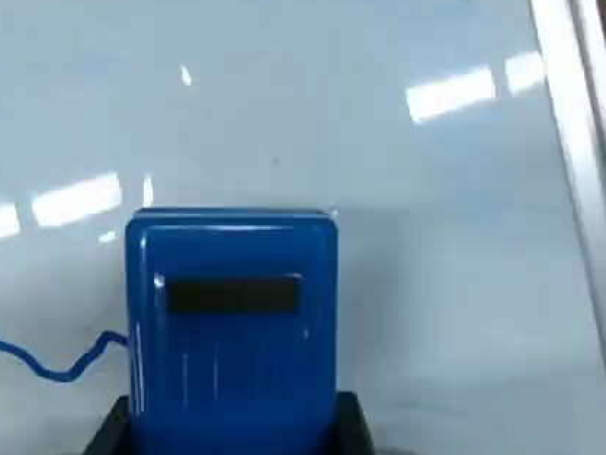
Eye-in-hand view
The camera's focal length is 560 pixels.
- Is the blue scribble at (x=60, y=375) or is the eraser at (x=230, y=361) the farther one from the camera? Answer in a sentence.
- Looking at the blue scribble at (x=60, y=375) and the eraser at (x=230, y=361), the one further back is the blue scribble.
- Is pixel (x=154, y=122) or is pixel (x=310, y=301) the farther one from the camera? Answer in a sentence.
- Looking at pixel (x=154, y=122) and pixel (x=310, y=301), the one further back is pixel (x=154, y=122).
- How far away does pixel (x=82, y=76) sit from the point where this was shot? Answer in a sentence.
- From the viewpoint of this photo, pixel (x=82, y=76) is 17.9 centimetres away.
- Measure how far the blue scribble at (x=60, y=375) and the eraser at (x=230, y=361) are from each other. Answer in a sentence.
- distance from the blue scribble at (x=60, y=375) to the eraser at (x=230, y=361) is roughly 8.8 centimetres
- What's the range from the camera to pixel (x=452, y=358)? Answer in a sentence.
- The estimated depth of pixel (x=452, y=358) from the camera is 17.4 centimetres.
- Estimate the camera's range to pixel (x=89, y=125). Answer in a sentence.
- In camera coordinates, pixel (x=89, y=125) has a depth of 18.0 centimetres.
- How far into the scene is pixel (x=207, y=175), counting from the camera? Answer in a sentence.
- Looking through the camera, pixel (x=207, y=175) is about 17.7 centimetres away.
